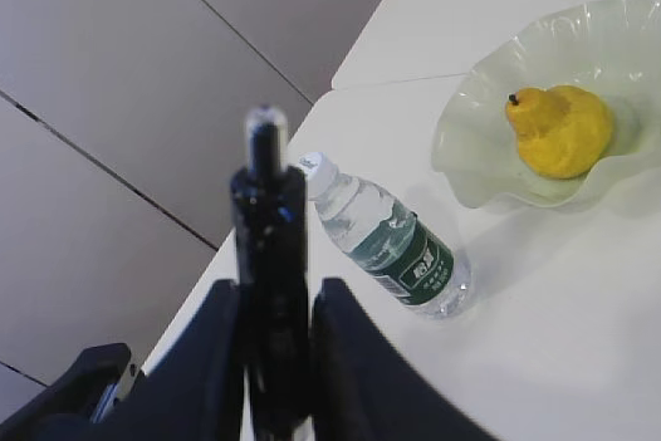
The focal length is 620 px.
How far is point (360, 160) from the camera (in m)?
0.755
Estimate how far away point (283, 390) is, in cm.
11.0
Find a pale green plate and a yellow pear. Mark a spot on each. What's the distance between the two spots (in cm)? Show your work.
Pale green plate: at (466, 148), depth ≈ 56.8 cm
Yellow pear: at (562, 130), depth ≈ 47.2 cm
Difference in the image plane ≈ 4.4 cm
Depth difference = 56.8 - 47.2 = 9.6 cm
Straight-line distance = √(difference in the image plane² + depth difference²) = √(4.4² + 9.6²) = 10.6 cm
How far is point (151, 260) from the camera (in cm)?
118.1
